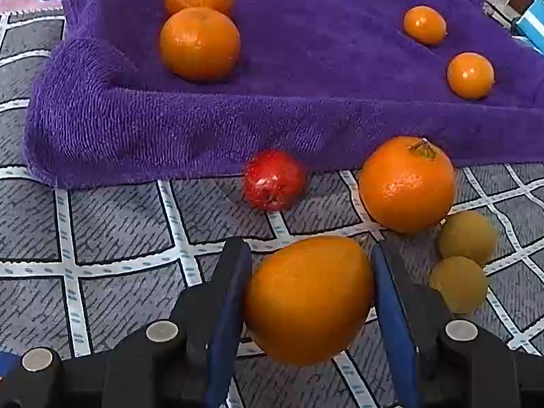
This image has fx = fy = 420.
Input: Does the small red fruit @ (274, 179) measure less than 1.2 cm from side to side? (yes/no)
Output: No.
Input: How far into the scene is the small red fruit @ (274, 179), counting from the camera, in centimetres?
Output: 16.0
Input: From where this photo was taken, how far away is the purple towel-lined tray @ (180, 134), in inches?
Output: 5.9
